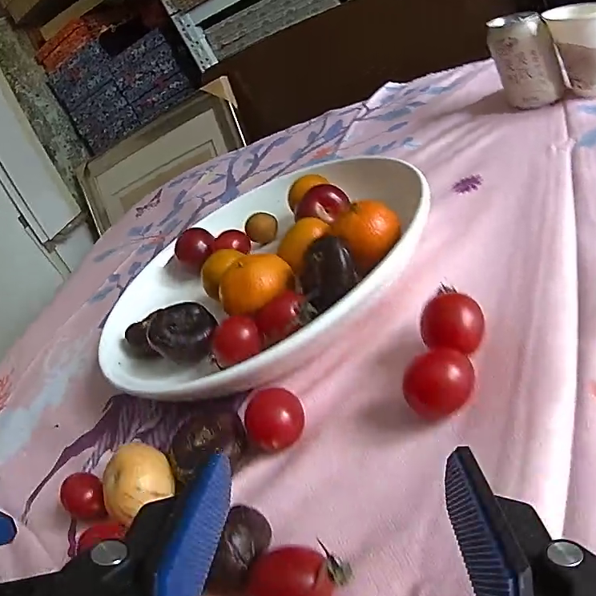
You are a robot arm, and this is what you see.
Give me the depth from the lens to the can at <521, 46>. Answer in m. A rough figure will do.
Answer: 0.38
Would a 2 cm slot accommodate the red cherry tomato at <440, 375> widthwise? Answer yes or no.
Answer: No
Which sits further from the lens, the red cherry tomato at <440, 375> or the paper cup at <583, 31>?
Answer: paper cup
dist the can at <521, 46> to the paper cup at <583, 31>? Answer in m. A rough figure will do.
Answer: 0.06
